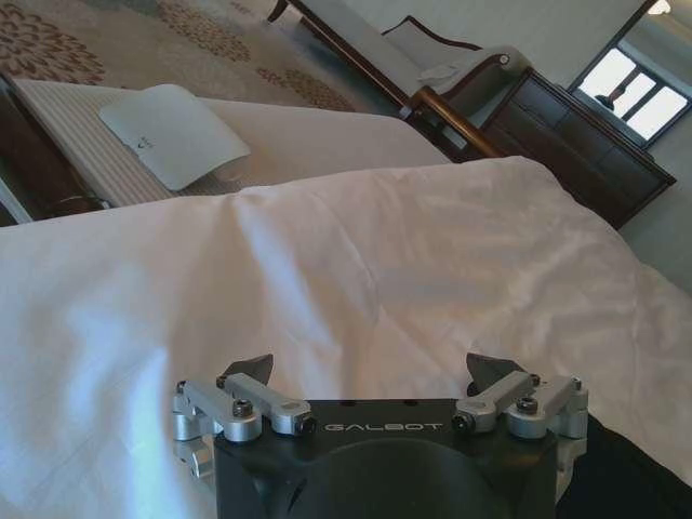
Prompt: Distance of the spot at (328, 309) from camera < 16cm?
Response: No

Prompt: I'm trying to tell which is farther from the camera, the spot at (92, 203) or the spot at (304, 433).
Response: The spot at (92, 203)

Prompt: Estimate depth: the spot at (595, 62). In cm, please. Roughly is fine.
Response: 290cm

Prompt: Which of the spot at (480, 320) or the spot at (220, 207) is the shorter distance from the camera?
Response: The spot at (220, 207)

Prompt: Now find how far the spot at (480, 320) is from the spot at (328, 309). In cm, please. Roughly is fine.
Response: 22cm

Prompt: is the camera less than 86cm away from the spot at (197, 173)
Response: Yes

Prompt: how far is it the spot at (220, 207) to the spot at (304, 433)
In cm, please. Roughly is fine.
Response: 26cm

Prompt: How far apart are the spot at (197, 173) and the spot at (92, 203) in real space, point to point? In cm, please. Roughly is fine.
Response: 32cm

